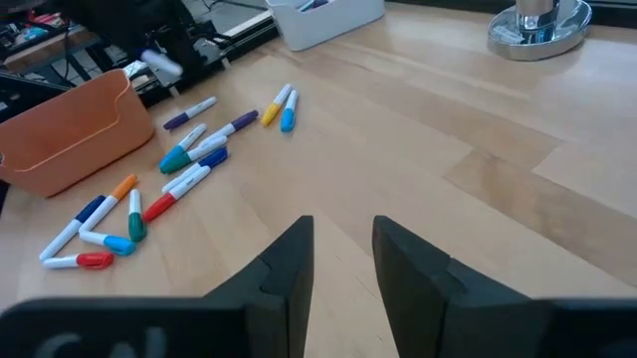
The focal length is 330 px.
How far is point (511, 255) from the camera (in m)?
0.21
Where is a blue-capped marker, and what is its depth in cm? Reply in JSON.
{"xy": [120, 245], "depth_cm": 30.9}
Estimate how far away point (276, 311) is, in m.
0.05
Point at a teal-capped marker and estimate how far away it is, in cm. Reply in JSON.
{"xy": [137, 232], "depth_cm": 31.7}
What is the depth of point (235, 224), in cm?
30.1
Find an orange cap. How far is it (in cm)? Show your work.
Pixel: (124, 187)
Opposite edges: (114, 197), (135, 176)
Apparent size = √((135 - 114)² + (197 - 176)²) = 30 px
Actual size ≈ 3.4 cm
Distance = focal length × actual size / apparent size = 330 × 3.4 / 30 = 37.4 cm
